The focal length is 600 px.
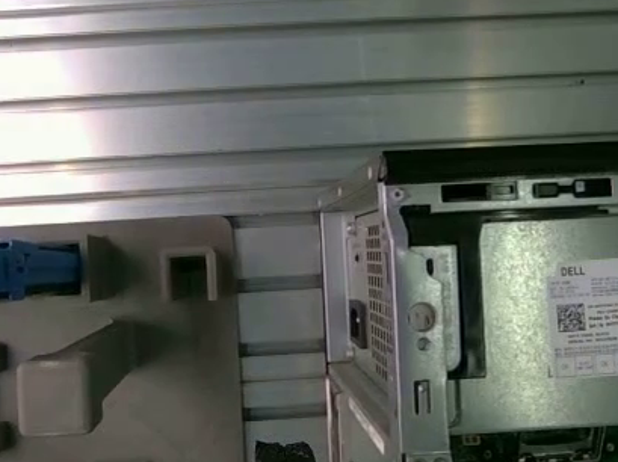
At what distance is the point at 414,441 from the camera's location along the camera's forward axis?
0.201 m

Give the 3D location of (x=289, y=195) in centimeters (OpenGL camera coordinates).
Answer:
(-1.3, 2.2, -37.5)

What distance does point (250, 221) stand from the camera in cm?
37.1

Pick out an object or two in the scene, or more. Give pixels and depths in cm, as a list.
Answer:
- power supply [520,381]: 22.1 cm

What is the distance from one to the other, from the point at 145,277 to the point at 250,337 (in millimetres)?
74

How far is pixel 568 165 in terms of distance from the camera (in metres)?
0.216

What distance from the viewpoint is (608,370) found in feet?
0.740

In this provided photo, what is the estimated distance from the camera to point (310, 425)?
37.0 cm

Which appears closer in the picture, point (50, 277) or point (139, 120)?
point (50, 277)

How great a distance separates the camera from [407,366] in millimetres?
202

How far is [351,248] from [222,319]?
0.089 meters

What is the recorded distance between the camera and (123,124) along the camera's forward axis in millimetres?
364

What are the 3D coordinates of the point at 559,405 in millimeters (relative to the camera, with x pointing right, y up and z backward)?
(90, -63, -223)

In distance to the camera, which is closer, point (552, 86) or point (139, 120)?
point (139, 120)

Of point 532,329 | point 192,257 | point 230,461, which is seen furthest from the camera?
point 230,461

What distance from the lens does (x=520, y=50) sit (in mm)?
395

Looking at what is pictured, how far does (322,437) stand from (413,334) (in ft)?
0.633

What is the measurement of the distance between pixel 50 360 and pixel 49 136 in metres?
0.189
